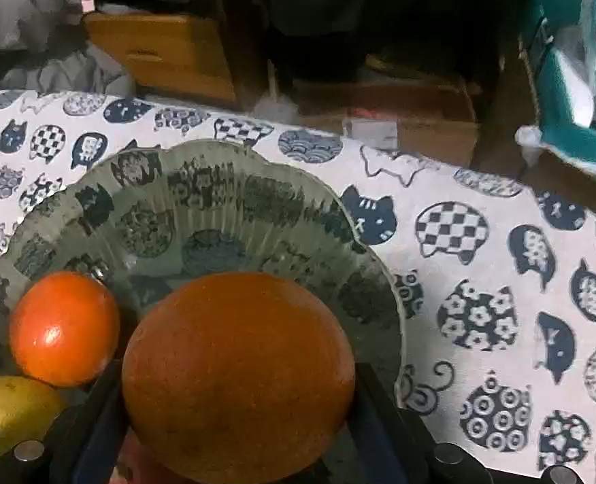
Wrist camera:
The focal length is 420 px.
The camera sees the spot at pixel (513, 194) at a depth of 21.8 cm.
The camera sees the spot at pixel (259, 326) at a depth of 9.2 cm.
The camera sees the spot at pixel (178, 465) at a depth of 9.0 cm.
